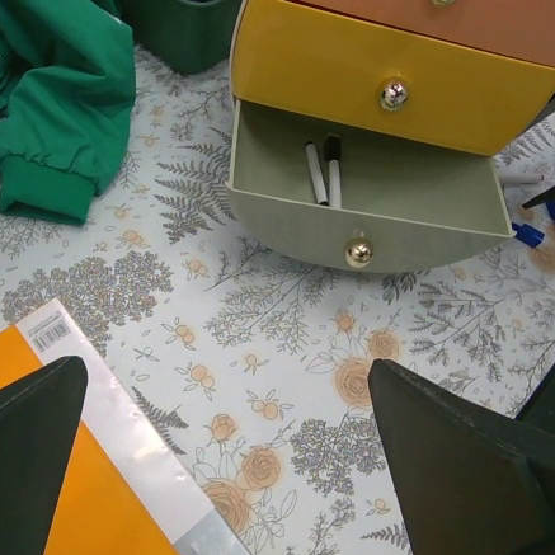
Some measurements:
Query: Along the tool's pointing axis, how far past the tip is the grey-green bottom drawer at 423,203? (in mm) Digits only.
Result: 265
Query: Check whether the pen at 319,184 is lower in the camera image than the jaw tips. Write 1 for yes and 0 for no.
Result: 0
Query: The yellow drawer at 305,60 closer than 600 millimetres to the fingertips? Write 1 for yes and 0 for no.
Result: 1
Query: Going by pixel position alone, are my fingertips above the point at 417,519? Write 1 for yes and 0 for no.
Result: 1
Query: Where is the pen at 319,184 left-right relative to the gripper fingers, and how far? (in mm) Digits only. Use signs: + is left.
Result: -76
